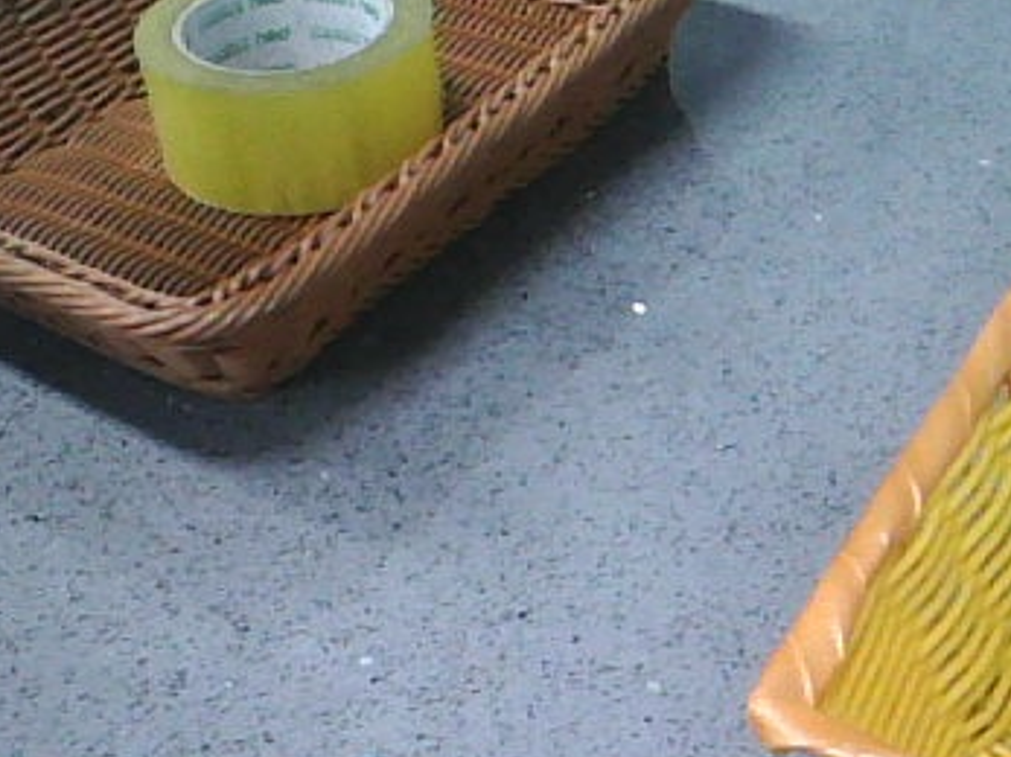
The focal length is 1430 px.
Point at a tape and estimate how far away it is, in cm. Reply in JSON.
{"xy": [342, 85], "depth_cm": 50.2}
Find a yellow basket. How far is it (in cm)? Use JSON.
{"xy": [962, 639], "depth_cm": 34.7}
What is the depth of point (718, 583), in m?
0.411
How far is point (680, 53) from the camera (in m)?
0.625
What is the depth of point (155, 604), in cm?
42.2
